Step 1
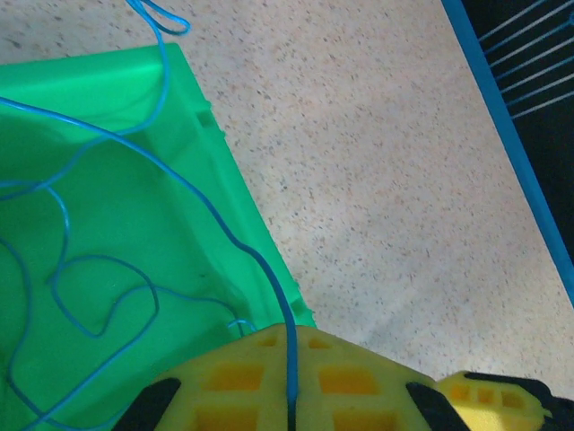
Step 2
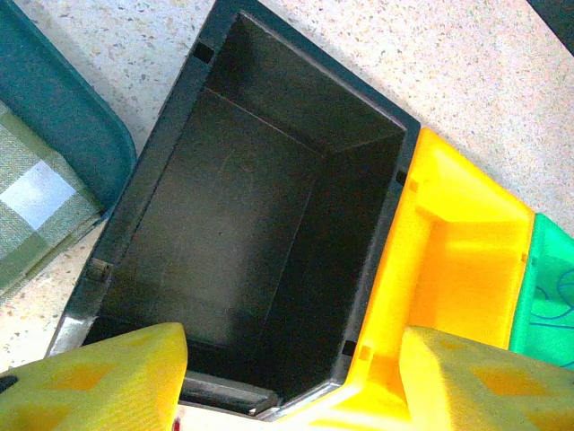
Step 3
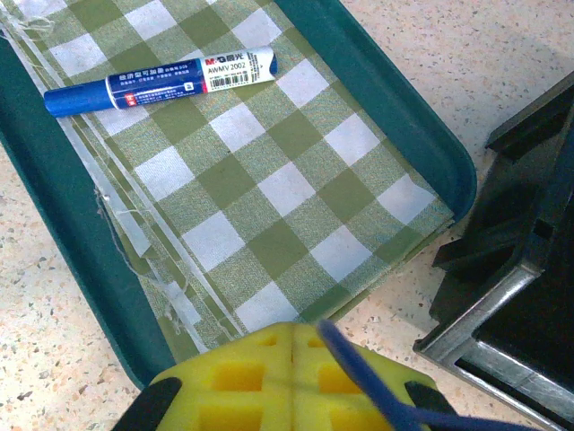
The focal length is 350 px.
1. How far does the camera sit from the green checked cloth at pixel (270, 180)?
19.9 cm
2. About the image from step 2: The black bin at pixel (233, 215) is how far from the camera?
21.7 cm
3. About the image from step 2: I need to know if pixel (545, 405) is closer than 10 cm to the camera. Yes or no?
Yes
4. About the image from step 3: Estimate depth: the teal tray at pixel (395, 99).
22.6 cm
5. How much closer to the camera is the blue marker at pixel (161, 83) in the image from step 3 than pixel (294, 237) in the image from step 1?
5.6 cm
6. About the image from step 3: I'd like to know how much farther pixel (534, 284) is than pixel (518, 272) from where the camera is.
7.7 cm
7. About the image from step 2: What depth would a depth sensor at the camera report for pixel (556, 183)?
40.0 cm
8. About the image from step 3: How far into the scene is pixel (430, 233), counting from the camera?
18.4 cm
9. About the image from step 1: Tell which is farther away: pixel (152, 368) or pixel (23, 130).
Pixel (152, 368)
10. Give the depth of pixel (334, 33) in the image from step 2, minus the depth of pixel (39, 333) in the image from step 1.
9.7 cm
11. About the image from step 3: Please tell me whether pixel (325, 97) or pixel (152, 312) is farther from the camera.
Pixel (325, 97)
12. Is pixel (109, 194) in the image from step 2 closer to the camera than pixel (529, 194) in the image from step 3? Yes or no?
No
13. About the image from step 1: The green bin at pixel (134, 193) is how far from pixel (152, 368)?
9.5 cm
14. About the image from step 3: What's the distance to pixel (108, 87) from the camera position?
18.7 cm
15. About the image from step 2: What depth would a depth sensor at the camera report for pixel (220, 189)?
21.4 cm
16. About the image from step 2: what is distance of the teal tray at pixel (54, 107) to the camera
17.3 cm
